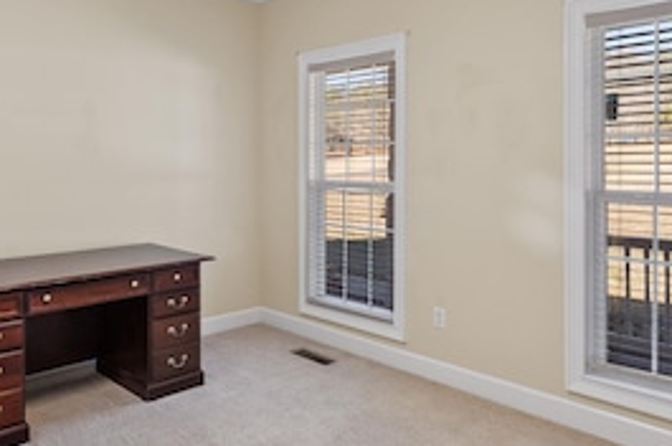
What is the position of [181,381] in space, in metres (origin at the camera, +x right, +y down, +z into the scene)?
(-0.91, 0.87, 3.50)

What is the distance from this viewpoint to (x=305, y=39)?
14.3ft

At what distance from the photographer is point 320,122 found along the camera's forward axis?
4.51 metres

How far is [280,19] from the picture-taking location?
4.54 meters

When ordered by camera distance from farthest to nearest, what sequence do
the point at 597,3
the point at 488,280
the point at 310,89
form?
the point at 310,89 → the point at 488,280 → the point at 597,3

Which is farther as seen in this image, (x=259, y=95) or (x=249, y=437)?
(x=259, y=95)

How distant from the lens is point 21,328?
2.78m

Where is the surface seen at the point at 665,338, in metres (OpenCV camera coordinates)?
(1.53, 0.52, 3.20)

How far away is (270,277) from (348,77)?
1.68 meters

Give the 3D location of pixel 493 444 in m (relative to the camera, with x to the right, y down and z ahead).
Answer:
(0.70, 1.00, 3.09)

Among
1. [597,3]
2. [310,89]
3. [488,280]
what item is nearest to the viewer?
[597,3]

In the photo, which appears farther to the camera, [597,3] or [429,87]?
[429,87]

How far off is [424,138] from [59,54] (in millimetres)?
2294

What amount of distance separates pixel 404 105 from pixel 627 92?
1.24m

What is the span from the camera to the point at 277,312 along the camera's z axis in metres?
4.79

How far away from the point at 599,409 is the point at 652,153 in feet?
4.09

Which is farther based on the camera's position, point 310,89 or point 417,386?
point 310,89

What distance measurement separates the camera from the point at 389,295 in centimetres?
422

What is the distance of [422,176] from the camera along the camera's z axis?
380cm

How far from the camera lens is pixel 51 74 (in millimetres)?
3473

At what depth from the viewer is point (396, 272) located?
3.98m

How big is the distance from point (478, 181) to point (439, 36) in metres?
0.88

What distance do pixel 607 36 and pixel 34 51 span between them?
10.3 ft
